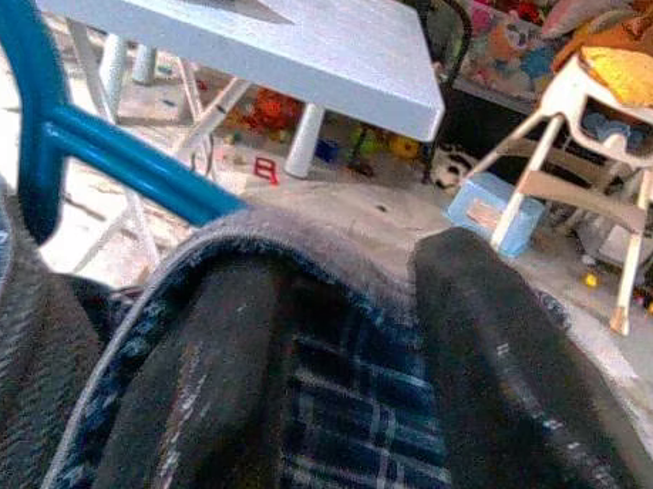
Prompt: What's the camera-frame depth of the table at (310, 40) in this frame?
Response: 74.8 cm.

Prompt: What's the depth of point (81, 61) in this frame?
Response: 83.8 cm.

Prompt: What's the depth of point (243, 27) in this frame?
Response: 70.1 cm.

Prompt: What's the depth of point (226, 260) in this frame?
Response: 7.7 cm.

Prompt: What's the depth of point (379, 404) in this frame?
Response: 10.1 cm.

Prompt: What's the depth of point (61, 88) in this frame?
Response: 14.6 cm.

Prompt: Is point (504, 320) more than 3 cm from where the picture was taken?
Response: Yes.

